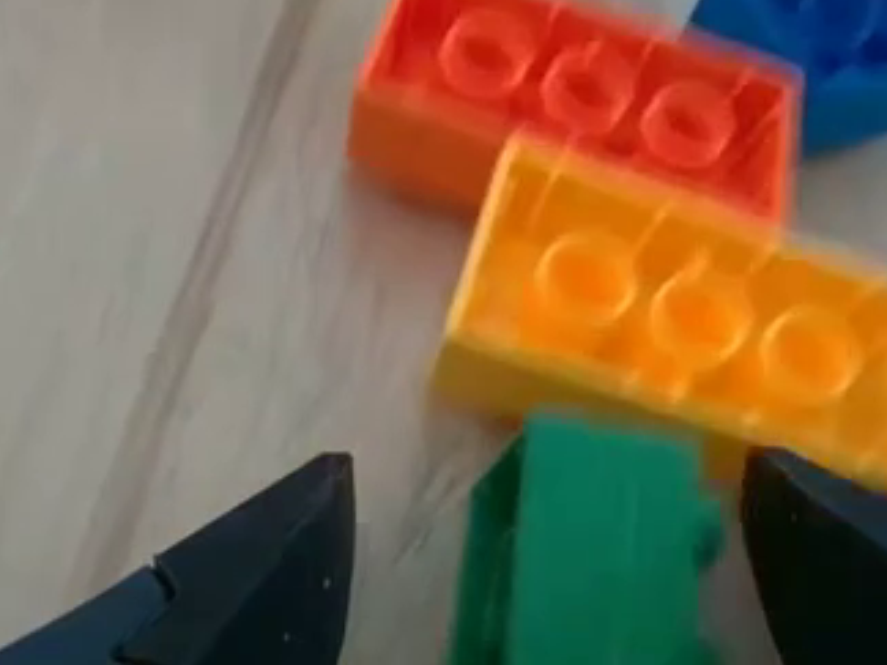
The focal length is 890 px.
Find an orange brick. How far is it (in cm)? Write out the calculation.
Pixel: (573, 88)
Opposite edges: (368, 54), (790, 199)
Size in pixels = √((790 - 368)² + (199 - 54)²) = 446 px
Real size ≈ 6.3 cm
Distance = focal length · real size / size in pixels = 890 · 6.3 / 446 = 12.6 cm
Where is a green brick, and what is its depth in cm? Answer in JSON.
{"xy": [581, 581], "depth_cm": 8.8}
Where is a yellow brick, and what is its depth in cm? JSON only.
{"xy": [688, 335], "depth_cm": 11.5}
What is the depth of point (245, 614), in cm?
6.8
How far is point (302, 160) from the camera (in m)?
0.139
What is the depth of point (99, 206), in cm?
12.8
